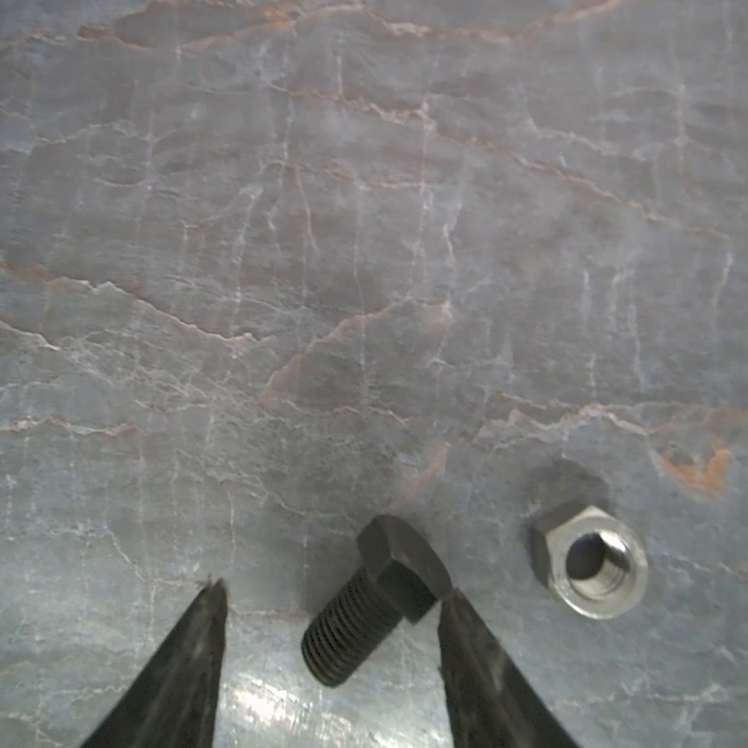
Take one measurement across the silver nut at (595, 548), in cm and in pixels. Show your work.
Physical size ≈ 2.3 cm
Opposite edges: (563, 601), (614, 518)
Apparent size = √((614 − 563)² + (601 − 518)²) = 97 px
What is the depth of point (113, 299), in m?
0.135
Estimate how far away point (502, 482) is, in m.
0.120
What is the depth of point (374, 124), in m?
0.132
